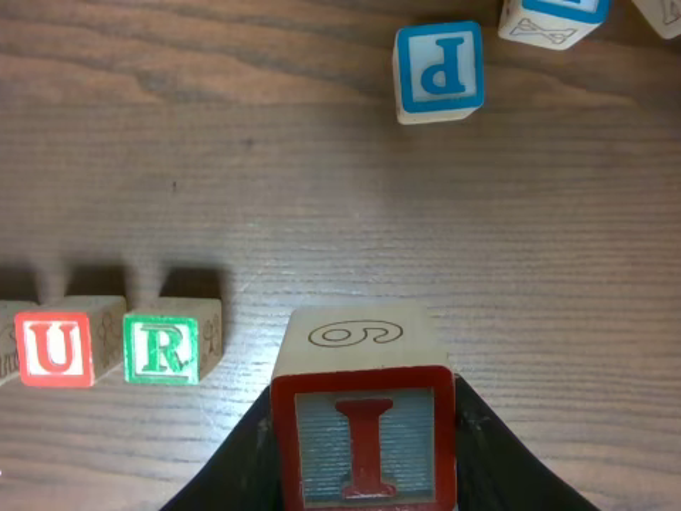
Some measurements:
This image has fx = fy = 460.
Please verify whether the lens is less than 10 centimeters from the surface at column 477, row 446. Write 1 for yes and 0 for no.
1

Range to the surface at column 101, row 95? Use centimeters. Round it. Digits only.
20

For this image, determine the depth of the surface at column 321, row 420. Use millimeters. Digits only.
76

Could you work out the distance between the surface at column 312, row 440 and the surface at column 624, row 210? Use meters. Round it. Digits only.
0.18

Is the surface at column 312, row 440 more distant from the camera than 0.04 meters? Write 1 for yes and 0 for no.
1

